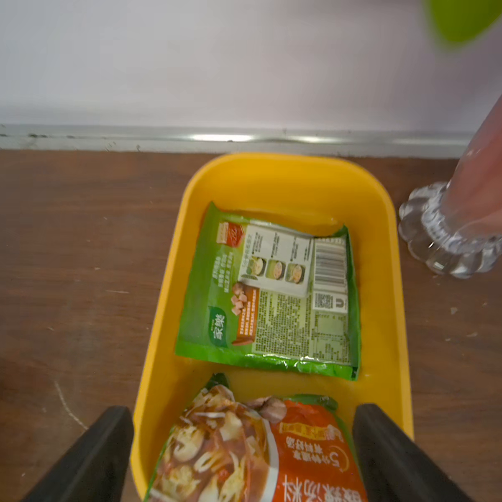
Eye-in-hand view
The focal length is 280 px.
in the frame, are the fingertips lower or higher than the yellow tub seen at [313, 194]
lower
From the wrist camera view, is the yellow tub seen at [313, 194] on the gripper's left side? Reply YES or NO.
NO
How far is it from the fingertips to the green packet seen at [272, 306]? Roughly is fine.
0.15 meters
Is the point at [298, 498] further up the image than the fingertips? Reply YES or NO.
NO
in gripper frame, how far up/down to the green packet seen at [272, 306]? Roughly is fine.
0.06 meters down
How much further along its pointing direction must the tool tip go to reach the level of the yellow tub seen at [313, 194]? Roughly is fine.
0.19 meters
